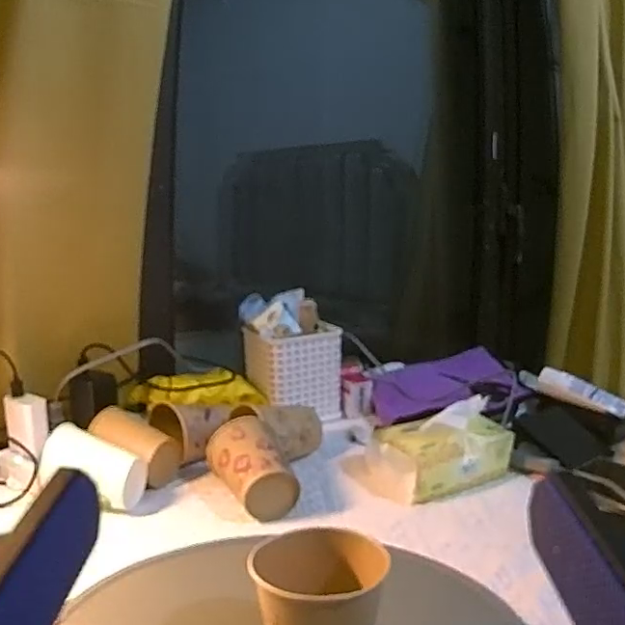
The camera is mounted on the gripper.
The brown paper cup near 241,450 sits 509 millimeters from the camera.
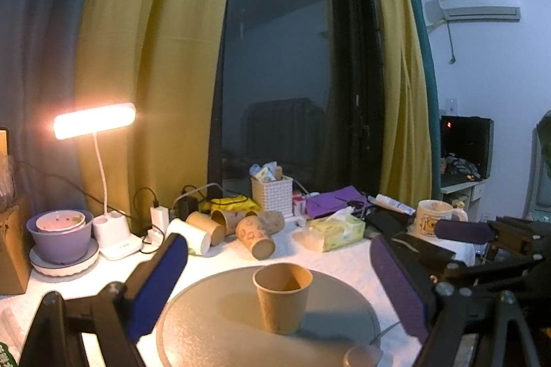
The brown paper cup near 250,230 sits 511 millimeters from the camera.
